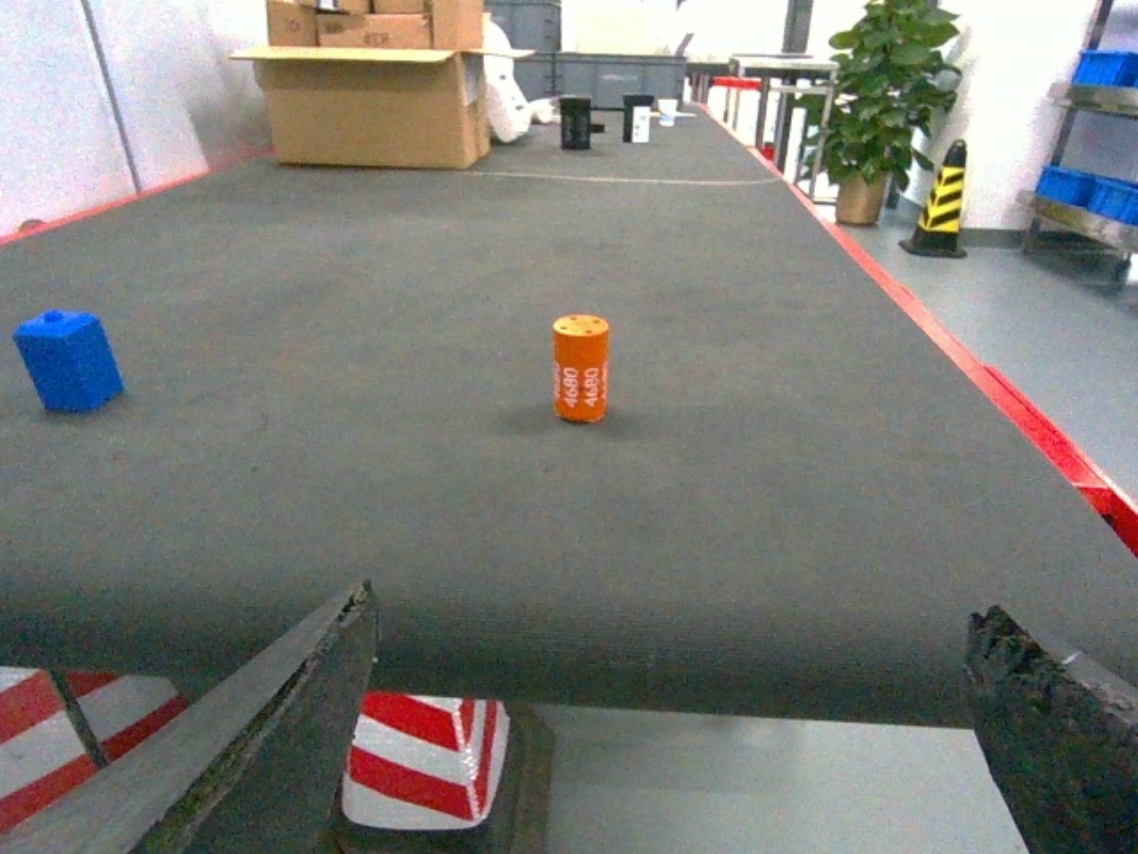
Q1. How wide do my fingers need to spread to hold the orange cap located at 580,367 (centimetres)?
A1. 4.4 centimetres

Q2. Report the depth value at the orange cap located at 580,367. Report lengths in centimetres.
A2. 57.4 centimetres

